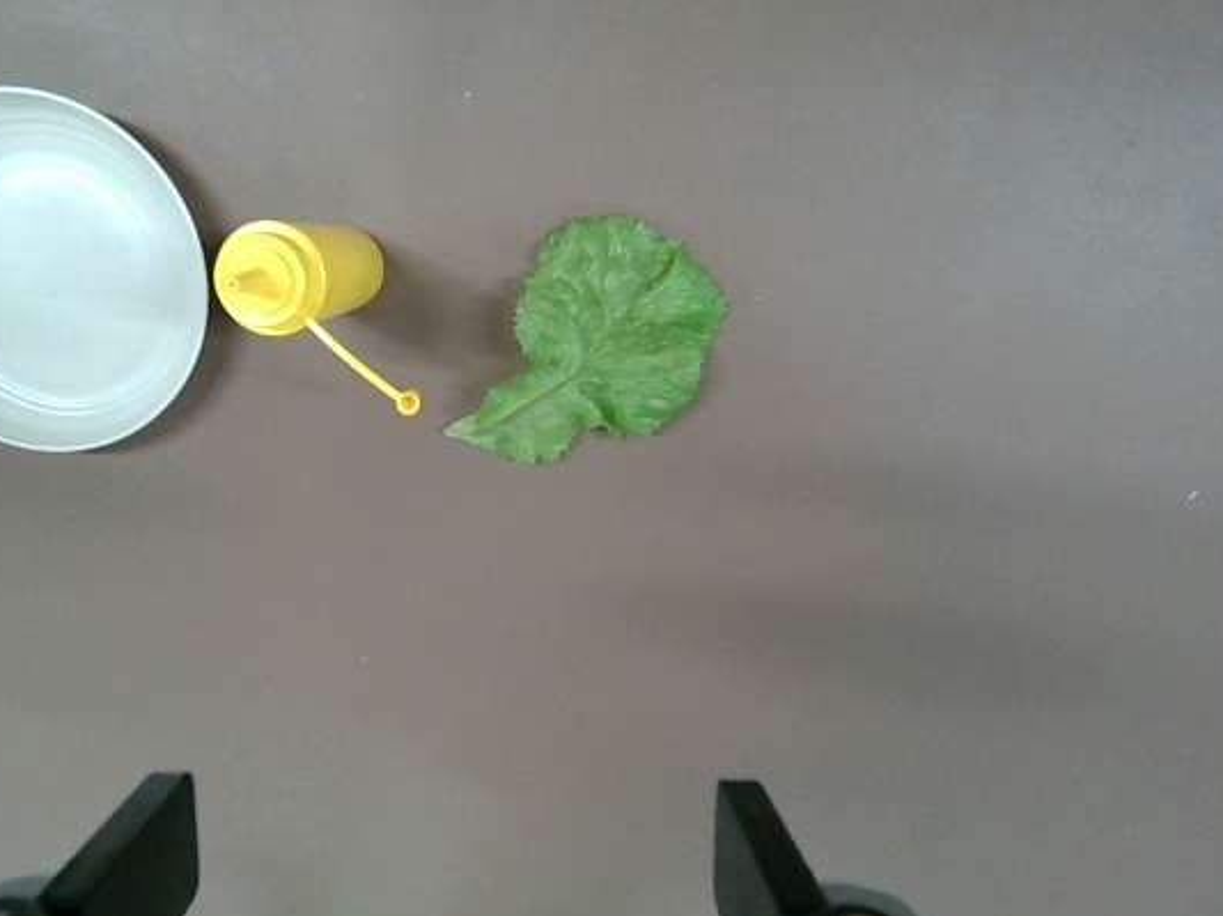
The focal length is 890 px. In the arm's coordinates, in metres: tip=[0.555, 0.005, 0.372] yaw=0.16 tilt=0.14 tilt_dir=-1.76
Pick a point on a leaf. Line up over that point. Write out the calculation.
Leaf: at (620, 313)
Where the gripper would land: (526, 423)
Offset right in the image ≈ 0.054 m
Offset up in the image ≈ 0.062 m
Image right, in the arm's axes = (cos(yaw), sin(yaw)) = (cos(0.16), sin(0.16)) = (0.987, 0.159)
Image up, in the arm's axes = (-sin(yaw), cos(yaw)) = (-0.159, 0.987)
Move = offset right × image right + offset up × image up = 0.054 × (0.987, 0.159) + 0.062 × (-0.159, 0.987) = (0.043, 0.070) m
Goal = tip + move = (0.555, 0.005) + (0.043, 0.070) = (0.598, 0.075) m
Distance to move = √(0.043² + 0.070²) = 0.082 m
Lined up to begin with (within 0.02 m)? 0.082 ≥ 0.02, so no
